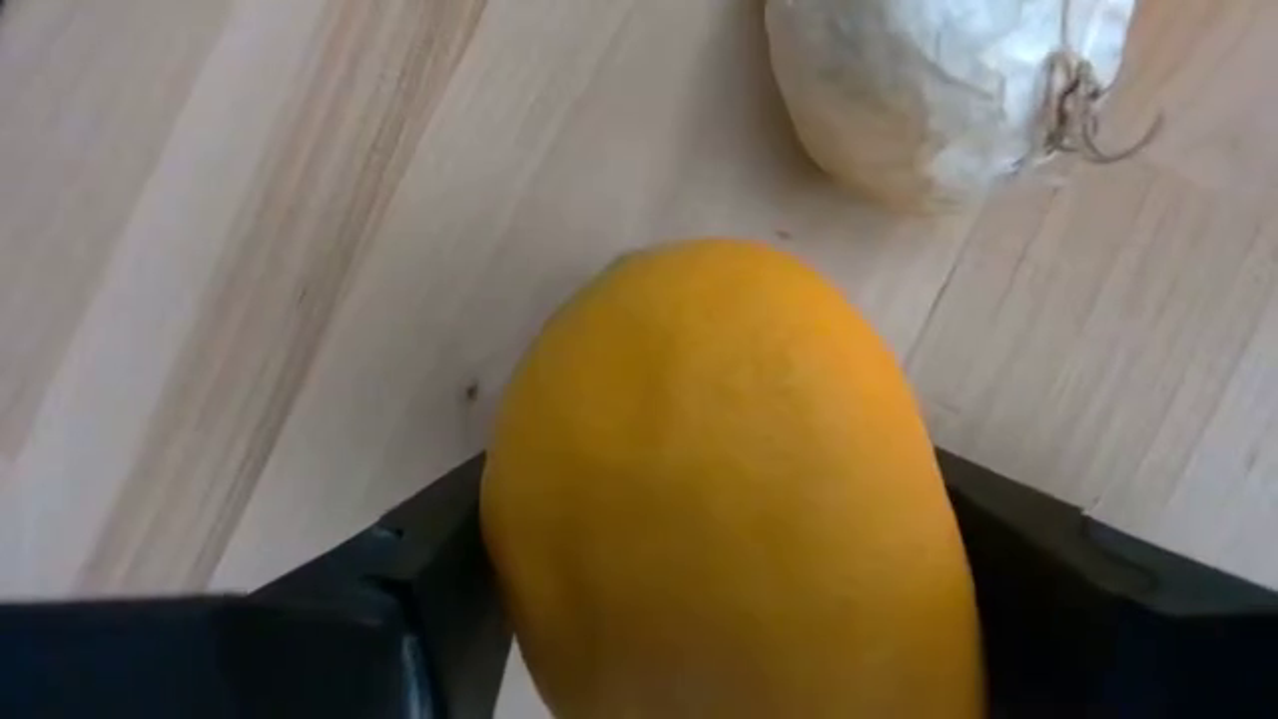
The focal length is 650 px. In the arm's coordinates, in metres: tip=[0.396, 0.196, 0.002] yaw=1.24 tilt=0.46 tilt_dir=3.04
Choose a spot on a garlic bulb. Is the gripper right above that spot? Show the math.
Garlic bulb: pixel (943, 88)
Going straight down, the gripper lands at: (702, 468)
Gap right in the image: about 0.027 m
Gap up in the image: about 0.044 m
Image right, in the arm's axes = (cos(yaw), sin(yaw)) = (cos(1.24), sin(1.24)) = (0.325, 0.946)
Image up, in the arm's axes = (-sin(yaw), cos(yaw)) = (-0.946, 0.325)
Move = gap right * image right + gap up * image up = 0.027 * (0.325, 0.946) + 0.044 * (-0.946, 0.325) = (-0.033, 0.040) m
New position = tip + move = (0.396, 0.196) + (-0.033, 0.040) = (0.363, 0.236) m
Length of the move = sqrt((-0.033)^2 + 0.040^2) = 0.052 m
Lined up (within 0.02 m)? 0.052 >= 0.02, so no
